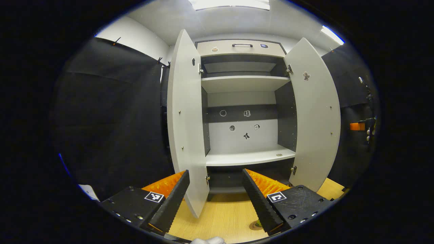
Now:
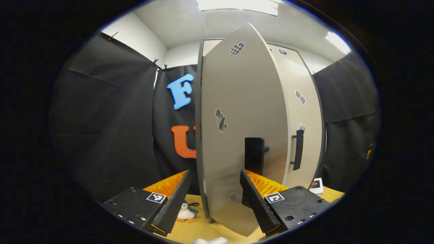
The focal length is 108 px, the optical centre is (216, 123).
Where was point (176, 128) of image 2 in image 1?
hidden
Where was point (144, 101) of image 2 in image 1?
[152, 94]
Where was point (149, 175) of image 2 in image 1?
[157, 159]
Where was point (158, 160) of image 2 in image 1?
[165, 145]
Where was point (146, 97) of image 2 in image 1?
[154, 91]
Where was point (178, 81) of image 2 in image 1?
hidden
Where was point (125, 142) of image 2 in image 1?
[137, 129]
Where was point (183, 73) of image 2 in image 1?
hidden
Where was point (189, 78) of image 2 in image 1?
hidden
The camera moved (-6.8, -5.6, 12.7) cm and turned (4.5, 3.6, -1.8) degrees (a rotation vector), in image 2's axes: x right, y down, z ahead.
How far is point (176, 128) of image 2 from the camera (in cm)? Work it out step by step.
Same point in image 1: hidden, so can't triangulate
Depth by eye ~ 87.2 cm
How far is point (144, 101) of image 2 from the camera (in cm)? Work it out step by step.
Same point in image 1: (152, 94)
Lens distortion: too large to triangulate
Depth by eye ~ 72.5 cm
